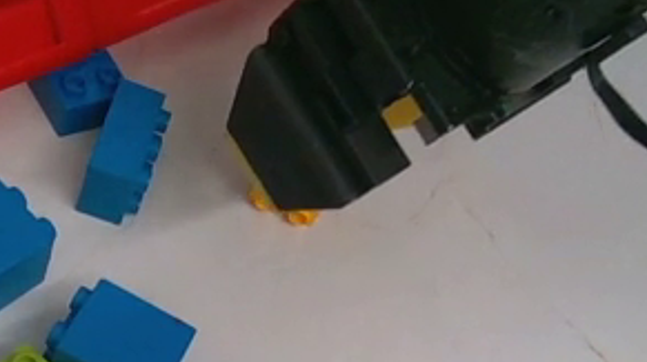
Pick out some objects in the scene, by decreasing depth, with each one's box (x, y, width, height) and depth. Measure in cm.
blue toy brick: [29, 51, 93, 84], 35.0 cm
blue toy brick: [76, 80, 95, 144], 33.1 cm

